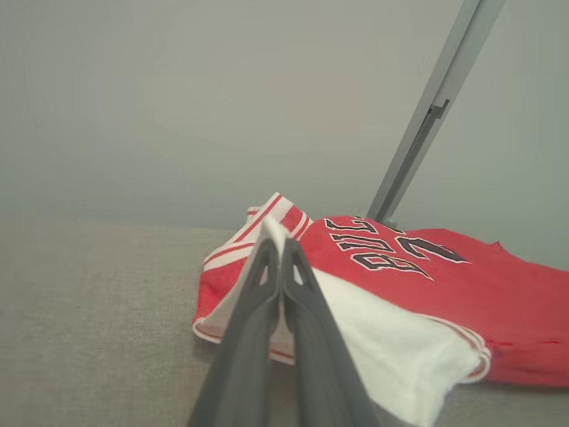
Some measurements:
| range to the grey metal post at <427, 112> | 55.2 centimeters |
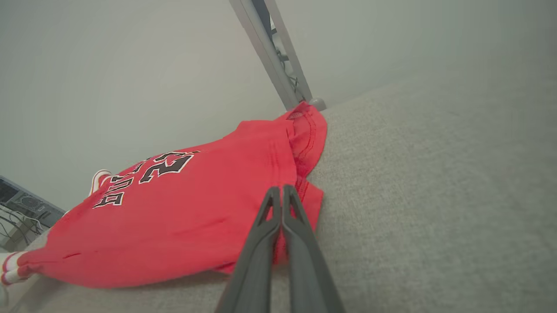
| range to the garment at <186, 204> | 17.4 centimeters |
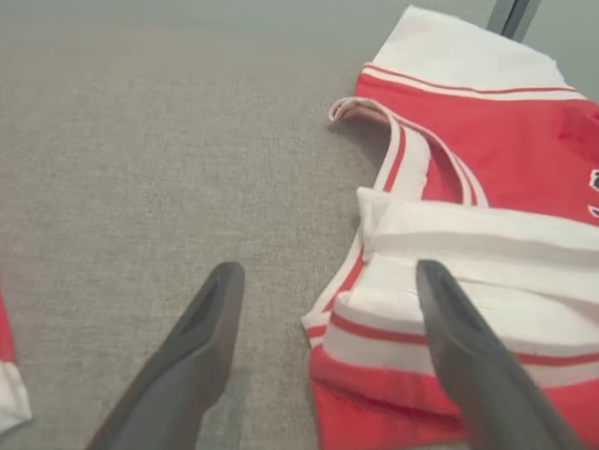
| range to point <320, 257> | 17.3 centimeters |
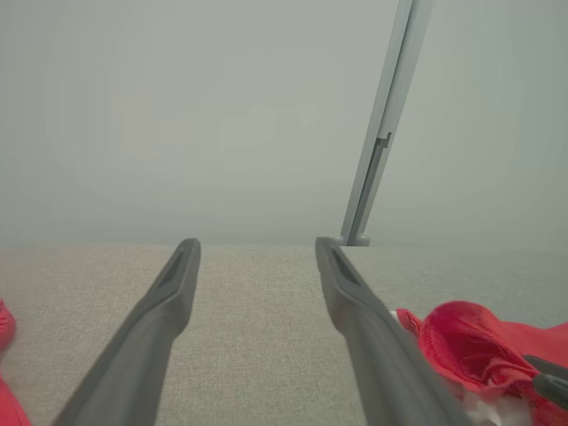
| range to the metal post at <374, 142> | 69.2 centimeters |
